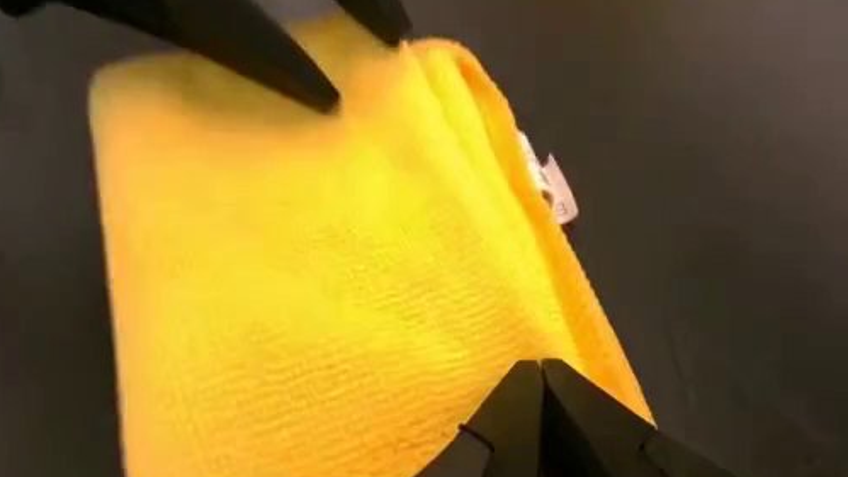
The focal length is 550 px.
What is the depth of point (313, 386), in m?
0.109
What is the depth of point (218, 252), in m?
0.120
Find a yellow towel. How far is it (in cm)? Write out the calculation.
Pixel: (342, 267)
Edge pixels: (112, 309), (549, 215)
Span in pixels = √((549 - 112)² + (309 - 215)²) = 447 px
Physical span ≈ 9.8 cm
Depth = focal length · physical span / span in pixels = 550 · 9.8 / 447 = 12.1 cm
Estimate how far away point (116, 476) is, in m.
0.124
